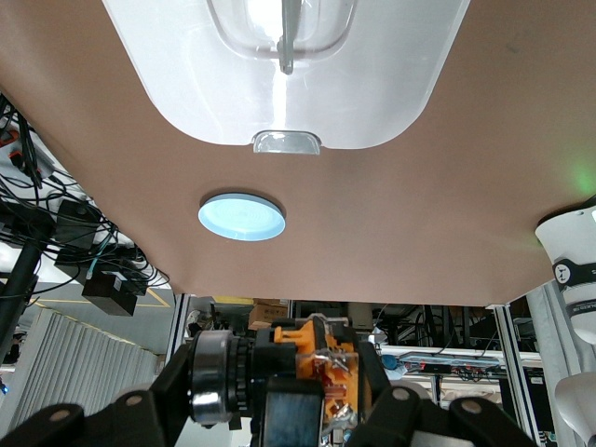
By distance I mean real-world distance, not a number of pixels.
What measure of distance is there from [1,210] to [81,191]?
0.230 meters

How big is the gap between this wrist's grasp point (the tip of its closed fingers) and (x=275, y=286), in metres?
1.046

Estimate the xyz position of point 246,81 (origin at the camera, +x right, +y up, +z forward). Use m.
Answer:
(-0.043, 0.113, 0.284)

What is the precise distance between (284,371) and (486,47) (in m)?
0.436

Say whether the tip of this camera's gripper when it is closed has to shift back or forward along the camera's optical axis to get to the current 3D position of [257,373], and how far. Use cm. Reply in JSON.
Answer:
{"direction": "back", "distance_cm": 2.6}

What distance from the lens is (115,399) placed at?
11.2 centimetres

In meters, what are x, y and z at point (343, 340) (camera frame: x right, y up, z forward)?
(0.018, -0.047, 0.147)

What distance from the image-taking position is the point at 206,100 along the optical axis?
30.3cm

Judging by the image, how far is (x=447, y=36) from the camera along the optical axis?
0.805 ft

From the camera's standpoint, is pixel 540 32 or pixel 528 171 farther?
pixel 528 171

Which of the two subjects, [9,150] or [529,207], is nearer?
[9,150]

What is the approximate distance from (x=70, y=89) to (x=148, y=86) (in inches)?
11.42

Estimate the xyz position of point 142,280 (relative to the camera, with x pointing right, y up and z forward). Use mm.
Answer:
(-511, -181, 1165)

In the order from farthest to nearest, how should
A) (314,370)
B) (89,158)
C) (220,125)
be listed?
(89,158)
(220,125)
(314,370)

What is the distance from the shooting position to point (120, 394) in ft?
0.371

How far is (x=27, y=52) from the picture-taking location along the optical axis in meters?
0.446

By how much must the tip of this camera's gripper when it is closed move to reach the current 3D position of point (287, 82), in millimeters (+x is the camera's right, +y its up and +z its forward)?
(1, 172, 118)

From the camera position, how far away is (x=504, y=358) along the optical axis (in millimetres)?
1238

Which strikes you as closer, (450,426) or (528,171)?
(450,426)

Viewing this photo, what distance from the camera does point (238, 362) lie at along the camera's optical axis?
5.57 inches

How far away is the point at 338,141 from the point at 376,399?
10.18 inches

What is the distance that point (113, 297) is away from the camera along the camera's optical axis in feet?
3.542

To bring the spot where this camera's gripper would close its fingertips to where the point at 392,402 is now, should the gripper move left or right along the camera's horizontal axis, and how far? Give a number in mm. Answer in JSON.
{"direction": "right", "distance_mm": 38}

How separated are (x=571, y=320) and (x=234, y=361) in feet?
2.406

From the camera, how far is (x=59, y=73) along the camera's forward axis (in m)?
0.471

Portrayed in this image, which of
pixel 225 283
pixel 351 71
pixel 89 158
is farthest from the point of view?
pixel 225 283

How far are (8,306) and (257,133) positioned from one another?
0.840 m
